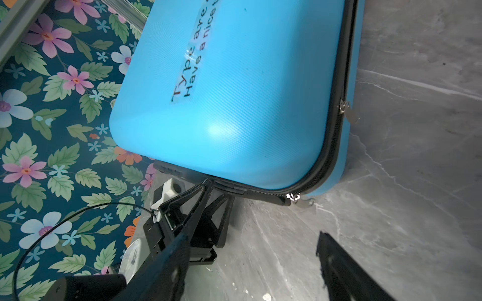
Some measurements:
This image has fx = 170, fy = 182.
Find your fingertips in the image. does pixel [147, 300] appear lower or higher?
lower
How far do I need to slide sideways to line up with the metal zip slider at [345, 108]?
8.3 centimeters to the right
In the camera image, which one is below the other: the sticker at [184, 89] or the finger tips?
the finger tips
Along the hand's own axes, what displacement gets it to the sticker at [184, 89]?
5.1 centimeters to the left / 6.4 centimeters up / 7.6 centimeters forward
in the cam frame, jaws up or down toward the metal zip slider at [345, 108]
up
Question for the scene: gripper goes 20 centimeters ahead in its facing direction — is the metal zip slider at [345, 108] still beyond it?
no
